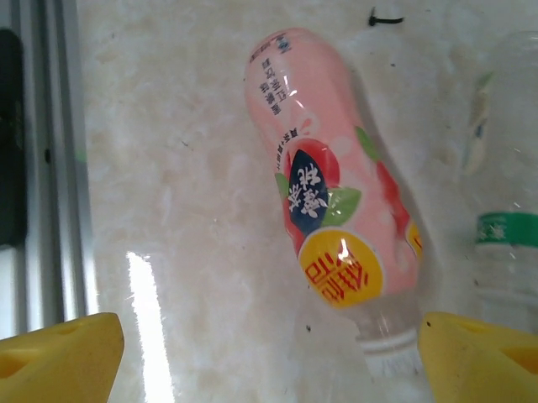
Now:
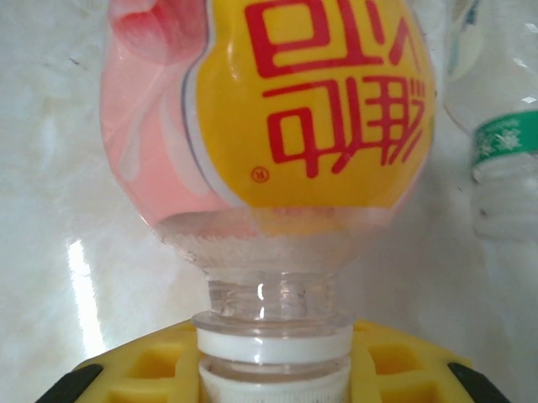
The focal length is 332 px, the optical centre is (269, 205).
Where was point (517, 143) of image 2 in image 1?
[503, 236]
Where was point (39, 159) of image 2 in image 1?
[161, 215]
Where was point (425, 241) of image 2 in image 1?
[435, 296]
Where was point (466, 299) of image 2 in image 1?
hidden
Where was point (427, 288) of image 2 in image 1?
hidden
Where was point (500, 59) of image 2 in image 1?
[496, 170]
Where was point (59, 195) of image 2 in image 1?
[174, 242]
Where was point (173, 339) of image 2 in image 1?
moved
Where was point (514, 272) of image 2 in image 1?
[504, 326]
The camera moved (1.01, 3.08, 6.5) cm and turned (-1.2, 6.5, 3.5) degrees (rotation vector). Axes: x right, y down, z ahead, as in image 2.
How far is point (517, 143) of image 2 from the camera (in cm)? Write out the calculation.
Match in image 1: (503, 236)
Lens distortion: small
Corrected for the turn = (503, 236) rotated by (1.2, -6.5, -3.5) degrees = (451, 215)
Shift in y = 215 - 143 = 72 px
Pixels from centre = 215 - 205 = 10 px
Depth = (focal length × move down - pixels from centre × move ahead) / shift = (332 × 3.08 - 10 × 6.5) / 72 = (1022.56 - 65) / 72 = 957.56 / 72 = 13.3 cm
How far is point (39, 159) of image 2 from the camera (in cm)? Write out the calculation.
Match in image 1: (161, 215)
Lens distortion: small
Corrected for the turn = (161, 215) rotated by (1.2, -6.5, -3.5) degrees = (118, 216)
Shift in x = 118 - 39 = 79 px
Pixels from centre = 118 - 269 = -151 px
Depth = (focal length × move right - pixels from centre × move ahead) / shift = (332 × 1.01 - (-151) × 6.5) / 79 = (335.32 - (-981.5)) / 79 = 1316.82 / 79 = 16.7 cm
